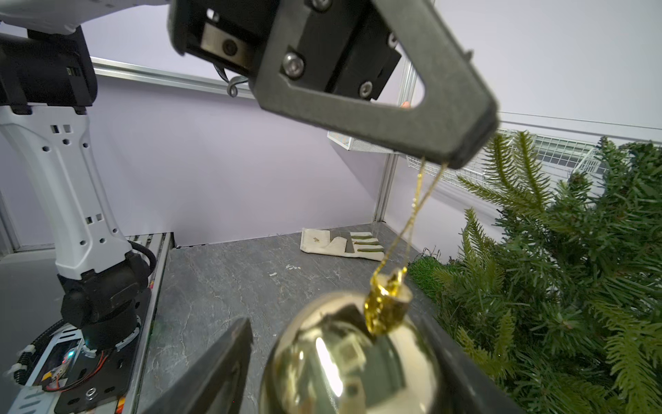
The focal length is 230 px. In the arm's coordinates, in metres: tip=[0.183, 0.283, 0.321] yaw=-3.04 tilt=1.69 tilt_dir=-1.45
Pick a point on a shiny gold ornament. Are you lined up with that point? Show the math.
Shiny gold ornament: at (351, 351)
Where the gripper would land, going straight down: (334, 333)
Gap right in the picture ≈ 0.003 m
Gap up in the picture ≈ -0.022 m
Picture right, in the arm's axes = (cos(yaw), sin(yaw)) = (cos(-3.04), sin(-3.04)) = (-0.995, -0.101)
Picture up, in the arm's axes = (-sin(yaw), cos(yaw)) = (0.101, -0.995)
Move = gap right × picture right + gap up × picture up = 0.003 × (-0.995, -0.101) + (-0.022) × (0.101, -0.995) = (-0.005, 0.022) m
New position = tip + move = (0.183, 0.283) + (-0.005, 0.022) = (0.178, 0.305) m
Length of the move = √((-0.005)² + 0.022²) = 0.023 m
Lined up (within 0.02 m)? 0.023 ≥ 0.02, so no
